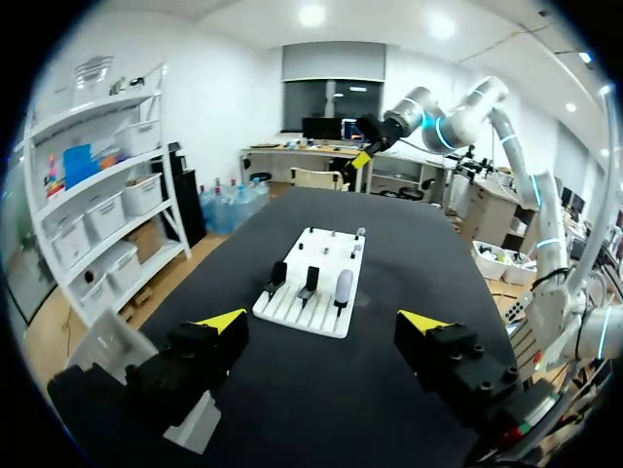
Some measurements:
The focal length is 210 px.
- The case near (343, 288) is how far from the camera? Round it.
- Roughly 30 centimeters.
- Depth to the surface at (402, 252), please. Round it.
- Roughly 48 centimeters.
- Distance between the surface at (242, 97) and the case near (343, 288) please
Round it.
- Roughly 299 centimeters.
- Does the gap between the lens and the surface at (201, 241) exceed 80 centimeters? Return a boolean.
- True
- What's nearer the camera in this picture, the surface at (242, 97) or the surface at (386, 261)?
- The surface at (386, 261).
